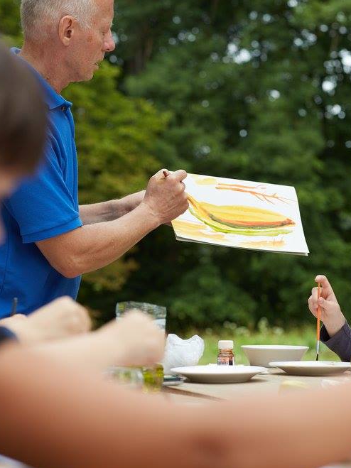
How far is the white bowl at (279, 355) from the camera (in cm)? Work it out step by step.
Endpoints: (242, 350), (308, 350)
Real size ~ 26.0 cm
Size in pixels = 308 - 242 = 66 px
Focal length ~ 870 px
Distance = focal length * real size / size in pixels = 870 * 26.0 / 66 = 342.7 cm
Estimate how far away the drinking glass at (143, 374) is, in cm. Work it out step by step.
Endpoints: (142, 302), (137, 384)
Real size ~ 23.9 cm
Size in pixels = sqrt((142 - 137)**2 + (384 - 302)**2) = 82 px
Distance = focal length * real size / size in pixels = 870 * 23.9 / 82 = 253.6 cm
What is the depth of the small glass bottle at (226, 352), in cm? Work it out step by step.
Endpoints: (225, 339), (225, 365)
Real size ~ 9.5 cm
Size in pixels = 365 - 339 = 26 px
Distance = focal length * real size / size in pixels = 870 * 9.5 / 26 = 317.9 cm
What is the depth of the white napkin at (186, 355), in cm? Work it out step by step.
Endpoints: (164, 352), (204, 352)
Real size ~ 14.0 cm
Size in pixels = 204 - 164 = 40 px
Distance = focal length * real size / size in pixels = 870 * 14.0 / 40 = 304.5 cm
